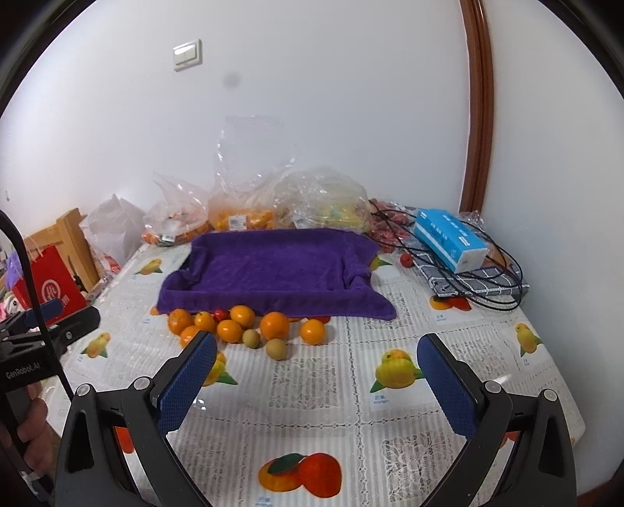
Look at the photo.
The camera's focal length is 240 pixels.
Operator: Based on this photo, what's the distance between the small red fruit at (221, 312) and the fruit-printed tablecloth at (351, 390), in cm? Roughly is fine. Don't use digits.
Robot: Twenty-two centimetres
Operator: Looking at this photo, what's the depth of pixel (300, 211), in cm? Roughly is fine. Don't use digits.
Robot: Fifty-two centimetres
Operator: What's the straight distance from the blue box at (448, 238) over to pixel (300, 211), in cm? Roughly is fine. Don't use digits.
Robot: Thirty-one centimetres
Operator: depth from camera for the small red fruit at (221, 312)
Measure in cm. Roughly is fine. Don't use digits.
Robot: Thirty-four centimetres
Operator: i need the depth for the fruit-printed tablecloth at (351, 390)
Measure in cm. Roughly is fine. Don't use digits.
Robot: Twenty-five centimetres
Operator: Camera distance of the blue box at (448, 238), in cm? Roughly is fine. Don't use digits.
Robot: Forty centimetres
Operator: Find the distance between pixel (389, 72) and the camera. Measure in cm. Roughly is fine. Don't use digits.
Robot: Forty-five centimetres
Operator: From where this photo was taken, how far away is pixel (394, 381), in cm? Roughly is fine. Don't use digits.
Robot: Twenty-six centimetres
